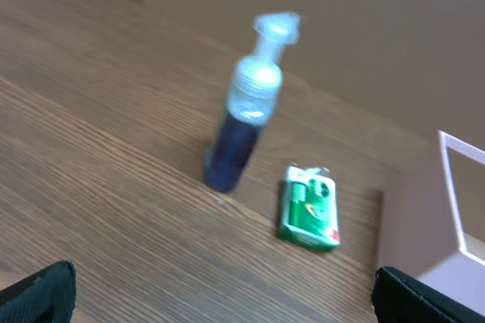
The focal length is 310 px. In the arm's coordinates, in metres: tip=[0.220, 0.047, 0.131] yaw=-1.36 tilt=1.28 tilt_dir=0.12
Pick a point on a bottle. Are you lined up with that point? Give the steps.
Bottle: pixel (256, 84)
Where the gripper would land if lowered straight down: below the picture
Offset right in the picture ~ 0.033 m
Offset up in the picture ~ 0.189 m
Picture right, in the arm's axes = (cos(yaw), sin(yaw)) = (cos(-1.36), sin(-1.36)) = (0.209, -0.978)
Picture up, in the arm's axes = (-sin(yaw), cos(yaw)) = (0.978, 0.209)
Move = offset right * picture right + offset up * picture up = 0.033 * (0.209, -0.978) + 0.189 * (0.978, 0.209) = (0.192, 0.007) m
Target = tip + move = (0.220, 0.047) + (0.192, 0.007) = (0.412, 0.054) m
Distance to move = sqrt(0.192**2 + 0.007**2) = 0.192 m
Lined up (within 0.02 m)? 0.192 >= 0.02, so no
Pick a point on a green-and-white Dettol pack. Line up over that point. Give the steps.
Green-and-white Dettol pack: pixel (308, 229)
Where the gripper would land if lowered straight down: below the picture
Offset right in the picture ~ 0.117 m
Offset up in the picture ~ 0.124 m
Picture right, in the arm's axes = (cos(yaw), sin(yaw)) = (cos(-1.36), sin(-1.36)) = (0.209, -0.978)
Picture up, in the arm's axes = (-sin(yaw), cos(yaw)) = (0.978, 0.209)
Move = offset right * picture right + offset up * picture up = 0.117 * (0.209, -0.978) + 0.124 * (0.978, 0.209) = (0.146, -0.089) m
Target = tip + move = (0.220, 0.047) + (0.146, -0.089) = (0.366, -0.042) m
Distance to move = sqrt(0.146**2 + (-0.089)**2) = 0.171 m
Already lined up (within 0.02 m)? 0.171 >= 0.02, so no
